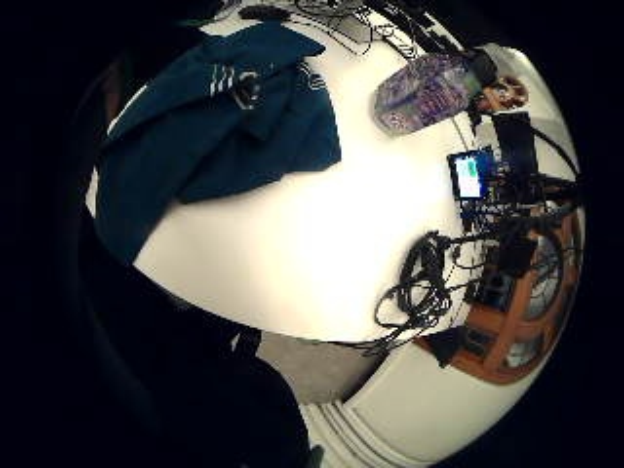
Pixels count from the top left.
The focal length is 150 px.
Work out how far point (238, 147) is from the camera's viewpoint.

The camera is 0.105m from point (238, 147).

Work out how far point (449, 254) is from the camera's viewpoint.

The camera is 0.291m from point (449, 254).

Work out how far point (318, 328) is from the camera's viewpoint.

The camera is 0.169m from point (318, 328).

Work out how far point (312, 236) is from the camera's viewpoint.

The camera is 0.160m from point (312, 236).

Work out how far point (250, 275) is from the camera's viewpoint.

The camera is 0.138m from point (250, 275).

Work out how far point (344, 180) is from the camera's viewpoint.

The camera is 0.172m from point (344, 180).

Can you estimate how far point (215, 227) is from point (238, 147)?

Around 0.078m, point to point.

